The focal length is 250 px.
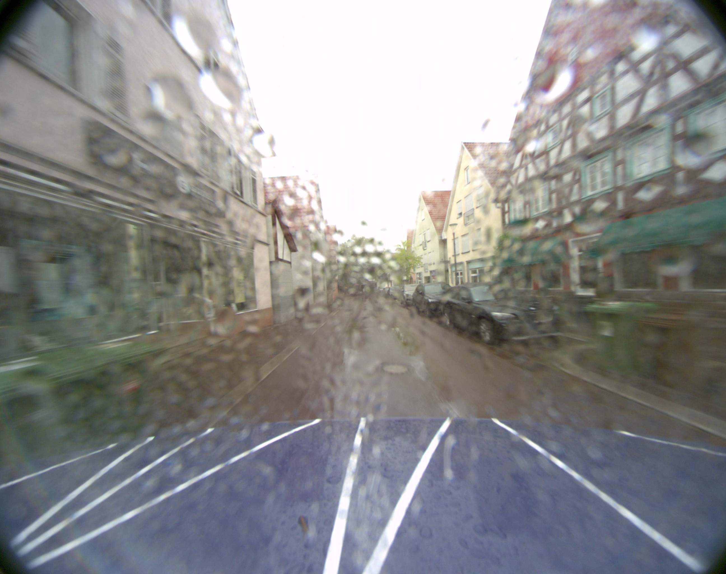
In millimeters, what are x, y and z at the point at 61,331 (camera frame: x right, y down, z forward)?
(-4660, 642, 3922)

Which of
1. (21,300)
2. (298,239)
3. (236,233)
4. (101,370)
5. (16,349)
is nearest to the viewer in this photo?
(101,370)

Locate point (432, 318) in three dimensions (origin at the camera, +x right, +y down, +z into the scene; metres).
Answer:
(3.21, 1.35, 12.08)

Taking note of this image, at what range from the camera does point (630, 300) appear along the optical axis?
27.0 ft

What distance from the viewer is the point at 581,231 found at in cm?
978

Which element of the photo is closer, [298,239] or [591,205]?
[591,205]

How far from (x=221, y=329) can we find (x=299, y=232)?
11760mm

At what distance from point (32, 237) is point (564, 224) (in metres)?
16.7

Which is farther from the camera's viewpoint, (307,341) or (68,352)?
(307,341)

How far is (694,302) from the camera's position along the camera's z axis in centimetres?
675

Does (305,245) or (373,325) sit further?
(305,245)

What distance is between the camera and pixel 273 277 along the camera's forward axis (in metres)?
11.2

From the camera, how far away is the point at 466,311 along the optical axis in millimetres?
7386

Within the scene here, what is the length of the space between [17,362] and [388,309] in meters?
15.1

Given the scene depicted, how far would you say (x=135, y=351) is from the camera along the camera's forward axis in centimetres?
463

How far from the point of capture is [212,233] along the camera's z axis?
7.08m

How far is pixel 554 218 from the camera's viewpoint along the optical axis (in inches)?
430

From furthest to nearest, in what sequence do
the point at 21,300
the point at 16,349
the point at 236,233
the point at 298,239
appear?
the point at 298,239 > the point at 236,233 > the point at 21,300 > the point at 16,349

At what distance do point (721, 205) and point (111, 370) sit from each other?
38.7 feet

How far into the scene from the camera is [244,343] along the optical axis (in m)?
8.33

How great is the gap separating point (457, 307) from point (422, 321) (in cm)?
347

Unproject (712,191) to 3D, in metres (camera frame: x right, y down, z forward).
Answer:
(8.65, -2.43, 6.33)

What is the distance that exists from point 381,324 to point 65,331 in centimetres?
852
